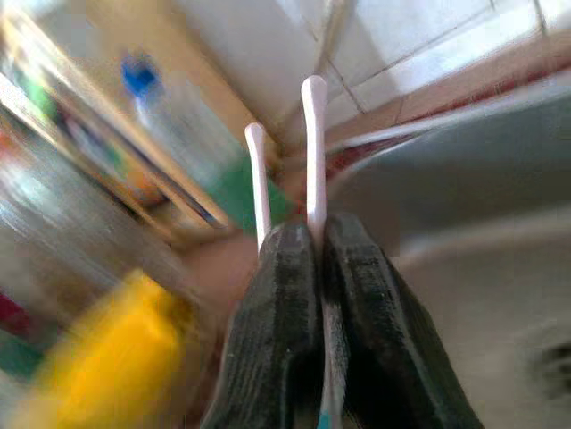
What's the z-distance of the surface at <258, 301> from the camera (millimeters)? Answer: The surface at <258, 301> sits about 63 mm away.
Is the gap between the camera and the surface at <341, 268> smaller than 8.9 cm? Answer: Yes
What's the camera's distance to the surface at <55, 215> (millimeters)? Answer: 378 mm or so.
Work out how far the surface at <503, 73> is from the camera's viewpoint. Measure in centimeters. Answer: Somewhere near 31.5 cm.
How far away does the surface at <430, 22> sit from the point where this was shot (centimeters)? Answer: Roughly 34.4 cm from the viewpoint.
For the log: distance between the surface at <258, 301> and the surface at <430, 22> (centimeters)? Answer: Close to 37.3 cm.
